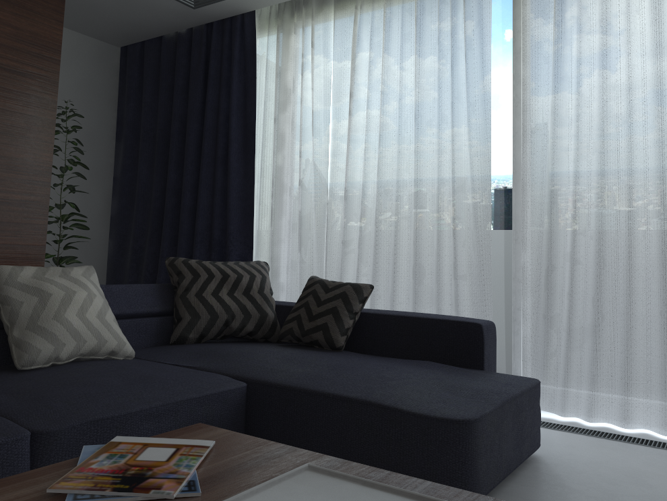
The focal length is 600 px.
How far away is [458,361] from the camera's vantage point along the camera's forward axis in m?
2.72

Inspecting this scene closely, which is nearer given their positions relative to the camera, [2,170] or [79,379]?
[79,379]

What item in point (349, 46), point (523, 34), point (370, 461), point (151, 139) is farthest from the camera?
point (151, 139)

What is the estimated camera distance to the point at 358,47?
3.78 meters

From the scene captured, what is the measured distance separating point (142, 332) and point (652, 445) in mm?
2358

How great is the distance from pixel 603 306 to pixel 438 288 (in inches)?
35.0

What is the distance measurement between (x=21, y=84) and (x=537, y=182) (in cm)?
296

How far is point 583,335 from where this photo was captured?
9.93 ft

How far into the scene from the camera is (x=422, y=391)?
2137 millimetres

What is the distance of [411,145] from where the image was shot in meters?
3.65

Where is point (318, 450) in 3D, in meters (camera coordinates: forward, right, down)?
(2.11, -0.05, 0.68)

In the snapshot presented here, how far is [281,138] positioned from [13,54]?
67.8 inches

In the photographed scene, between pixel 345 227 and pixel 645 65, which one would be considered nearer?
pixel 645 65

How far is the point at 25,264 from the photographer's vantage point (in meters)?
3.44

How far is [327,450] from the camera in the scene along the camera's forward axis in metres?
2.09

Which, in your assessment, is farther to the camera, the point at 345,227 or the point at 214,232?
the point at 214,232

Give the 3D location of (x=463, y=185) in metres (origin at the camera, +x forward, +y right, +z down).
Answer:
(3.42, 0.75, -0.37)

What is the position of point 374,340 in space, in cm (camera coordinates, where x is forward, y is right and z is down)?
(297, 20, 44)

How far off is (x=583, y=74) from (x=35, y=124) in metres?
3.08

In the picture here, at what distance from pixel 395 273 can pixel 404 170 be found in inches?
24.9

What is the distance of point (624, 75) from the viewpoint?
9.55 feet

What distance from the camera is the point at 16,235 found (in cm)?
339

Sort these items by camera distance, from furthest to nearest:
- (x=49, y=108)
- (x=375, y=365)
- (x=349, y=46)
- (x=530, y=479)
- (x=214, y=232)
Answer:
(x=214, y=232), (x=349, y=46), (x=49, y=108), (x=375, y=365), (x=530, y=479)
